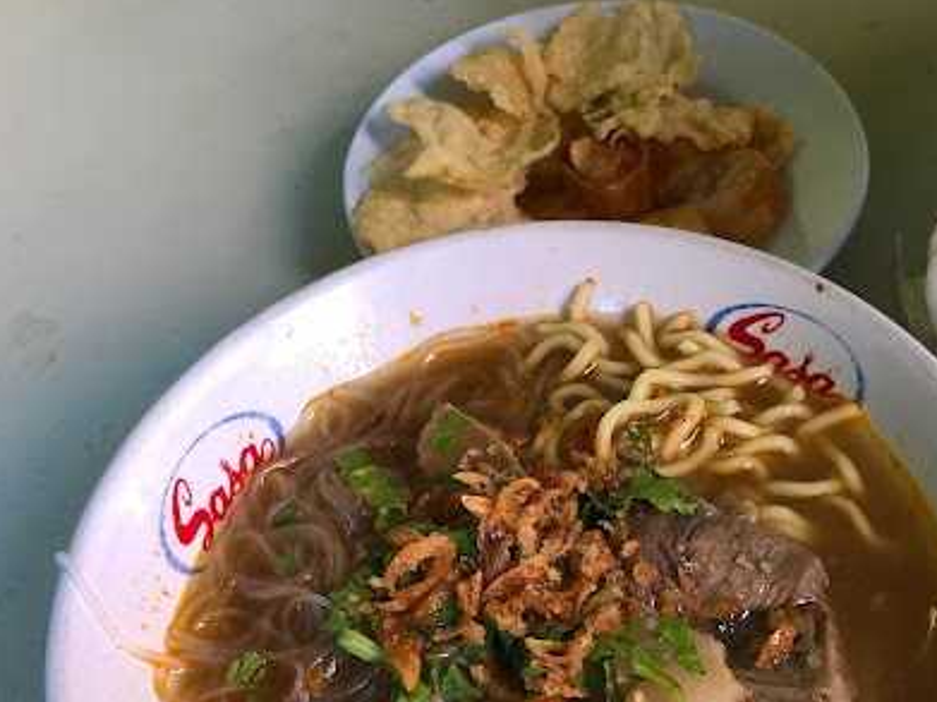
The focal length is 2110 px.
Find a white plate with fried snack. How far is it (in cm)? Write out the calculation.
Position in the image: (612, 130)
Edge pixels: (358, 130), (861, 135)
Size in pixels = sqrt((861 - 358)^2 + (135 - 130)^2) = 503 px
True size: about 12.8 cm
Depth = focal length * true size / size in pixels = 2110 * 12.8 / 503 = 53.7 cm
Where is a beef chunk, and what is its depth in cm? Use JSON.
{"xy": [760, 616], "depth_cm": 42.4}
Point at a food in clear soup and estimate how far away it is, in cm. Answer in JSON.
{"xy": [569, 667], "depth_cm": 40.7}
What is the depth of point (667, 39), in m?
0.550
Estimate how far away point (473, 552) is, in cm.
42.5
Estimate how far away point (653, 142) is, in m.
0.537
